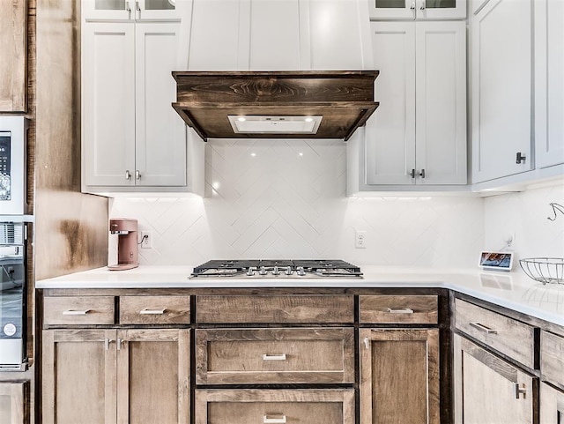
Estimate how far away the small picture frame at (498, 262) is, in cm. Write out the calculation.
Edge pixels: (479, 260), (513, 261)
Actual size ≈ 18.4 cm
Apparent size = √((513 - 479)² + (261 - 260)²) = 34 px
Focal length ≈ 400 px
Distance from the camera = focal length × actual size / apparent size = 400 × 18.4 / 34 = 216.5 cm
